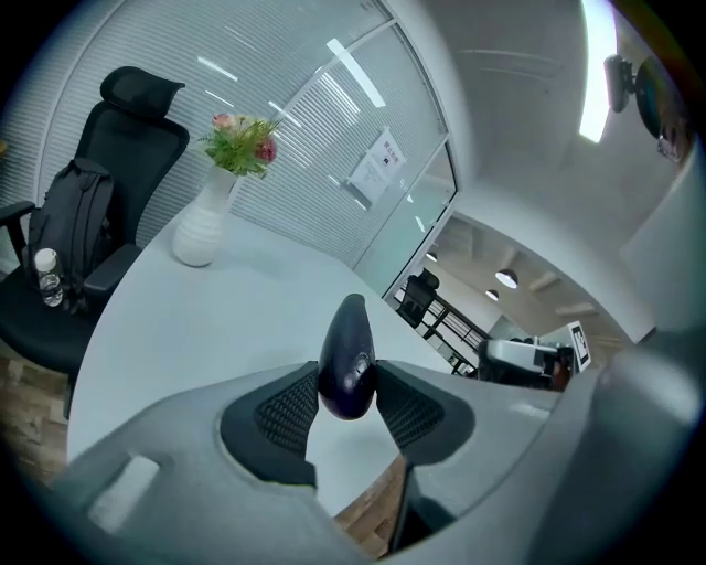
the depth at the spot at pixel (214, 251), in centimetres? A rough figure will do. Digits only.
30
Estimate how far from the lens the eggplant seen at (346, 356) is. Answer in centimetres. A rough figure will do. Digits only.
10
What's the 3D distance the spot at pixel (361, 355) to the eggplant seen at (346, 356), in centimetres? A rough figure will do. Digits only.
1
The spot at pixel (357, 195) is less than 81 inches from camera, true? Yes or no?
Yes.
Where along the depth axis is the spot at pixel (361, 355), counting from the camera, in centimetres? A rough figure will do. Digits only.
10
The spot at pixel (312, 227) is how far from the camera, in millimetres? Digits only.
1043
